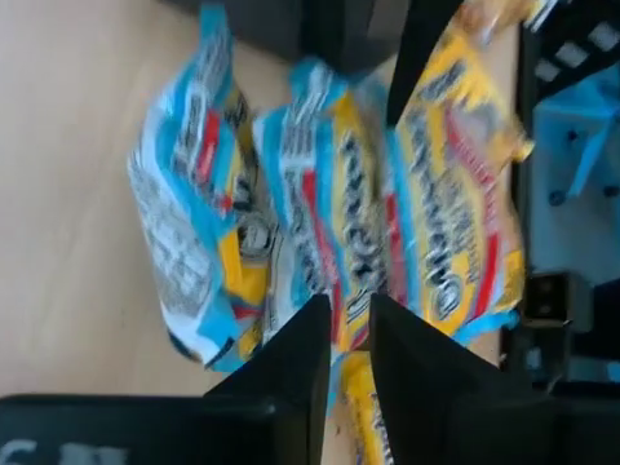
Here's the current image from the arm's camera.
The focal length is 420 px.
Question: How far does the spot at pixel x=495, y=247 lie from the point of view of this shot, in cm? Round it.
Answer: 22 centimetres

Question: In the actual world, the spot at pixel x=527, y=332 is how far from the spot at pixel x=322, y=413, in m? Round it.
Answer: 0.33 metres

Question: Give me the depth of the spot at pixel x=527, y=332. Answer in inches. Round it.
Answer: 14 inches

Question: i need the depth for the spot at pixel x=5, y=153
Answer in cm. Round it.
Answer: 23 centimetres

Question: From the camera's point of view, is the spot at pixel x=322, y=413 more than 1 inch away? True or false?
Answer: true

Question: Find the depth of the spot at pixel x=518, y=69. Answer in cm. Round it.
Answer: 45 centimetres

